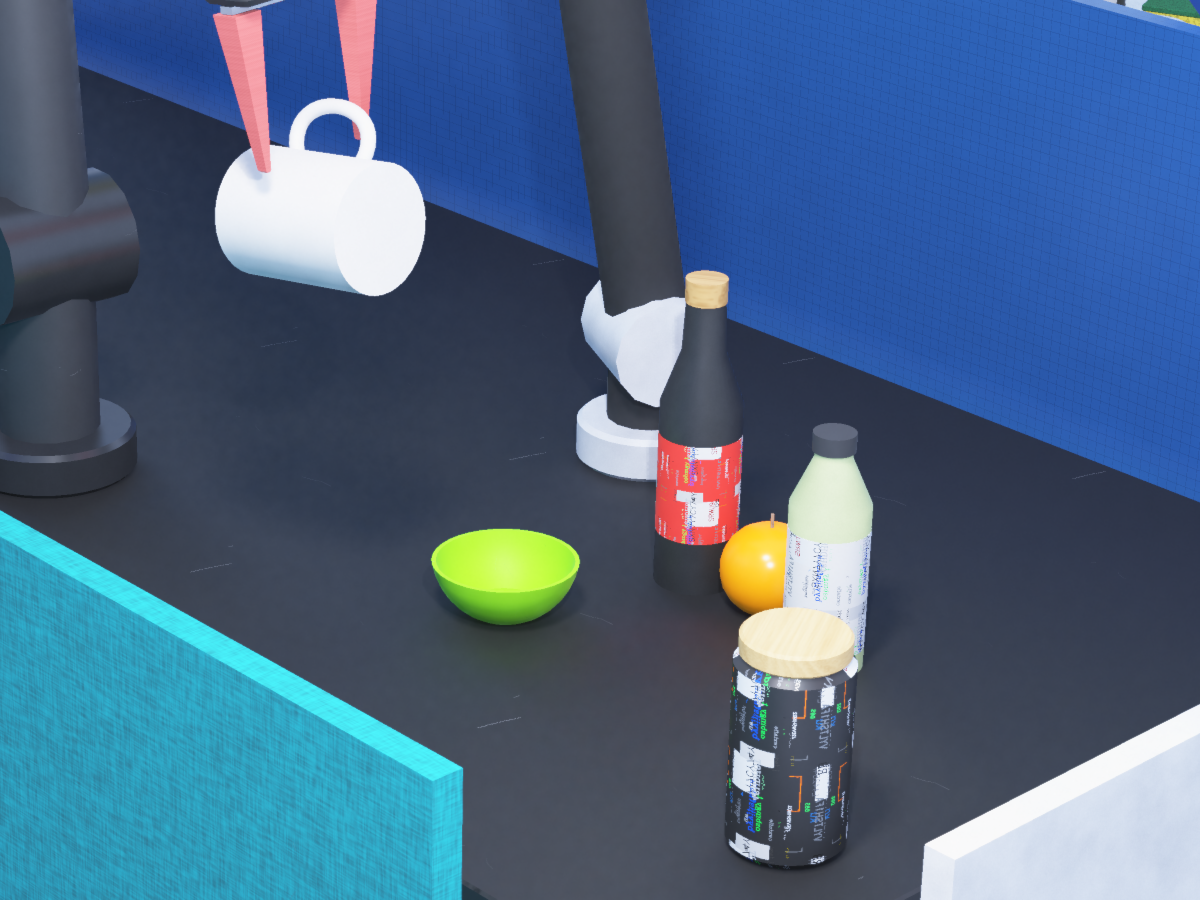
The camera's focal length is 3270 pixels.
Between the jar at 791,738 and the bowl at 505,573, what's closest to the camera? Answer: the jar
What distance separates the surface at 865,666 from the camera in metres? Answer: 2.25 metres
Going by depth from the camera, is the surface at 469,355 the nearer one relative to the mug at 322,212? (Y/N) Answer: N
Based on this photo, what's the distance between the bowl at 505,573 and the surface at 49,456 in metres? Answer: 0.37 metres
In three-dimensional space, how far apart are the bottle at 830,533 and the jar at 791,738 in metres? Answer: 0.26 metres
The surface at 49,456 — depth in metres? Answer: 2.45 metres
i need the depth for the bottle at 830,533
Answer in metres. Answer: 2.18 metres
Say the depth of the surface at 815,680. Answer in metres. Answer: 1.95 metres
